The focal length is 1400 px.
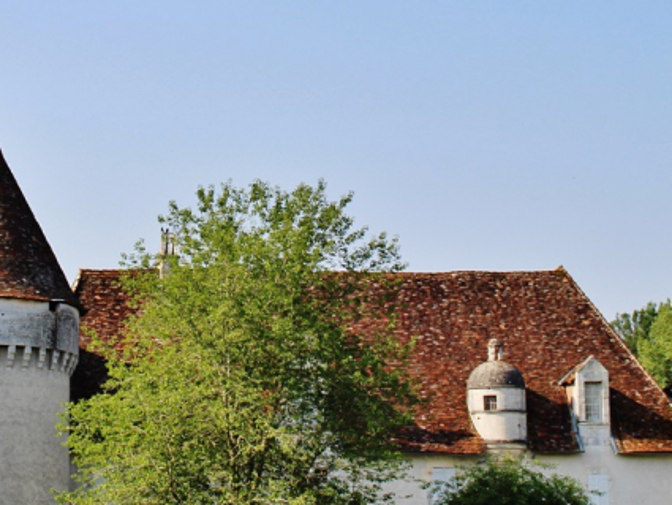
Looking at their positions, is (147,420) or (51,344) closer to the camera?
(147,420)

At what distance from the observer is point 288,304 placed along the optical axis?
27100 mm

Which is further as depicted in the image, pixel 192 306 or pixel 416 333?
pixel 416 333

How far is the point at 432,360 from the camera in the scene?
34.0 meters

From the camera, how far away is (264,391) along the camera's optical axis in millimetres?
27206

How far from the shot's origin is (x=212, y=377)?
26.3m

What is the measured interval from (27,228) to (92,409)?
593cm

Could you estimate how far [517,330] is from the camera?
35046 mm

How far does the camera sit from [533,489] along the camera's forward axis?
28319 mm

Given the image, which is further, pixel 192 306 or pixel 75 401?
pixel 75 401

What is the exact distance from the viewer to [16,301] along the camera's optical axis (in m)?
29.9

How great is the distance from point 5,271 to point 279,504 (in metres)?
8.74

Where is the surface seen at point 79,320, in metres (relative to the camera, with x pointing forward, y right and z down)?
(33.08, -6.06, 1.61)

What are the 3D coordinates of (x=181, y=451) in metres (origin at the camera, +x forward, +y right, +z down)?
(25.65, -2.84, 3.65)

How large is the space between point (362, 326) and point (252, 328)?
8.74 meters

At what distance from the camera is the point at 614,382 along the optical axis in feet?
111

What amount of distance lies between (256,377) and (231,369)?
1.67 feet

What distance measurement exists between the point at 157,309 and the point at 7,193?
6.07 meters

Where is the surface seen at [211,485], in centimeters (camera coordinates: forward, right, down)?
(2627, -235, 436)

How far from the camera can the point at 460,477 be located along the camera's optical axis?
97.2 ft

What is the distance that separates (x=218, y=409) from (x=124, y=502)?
242 centimetres
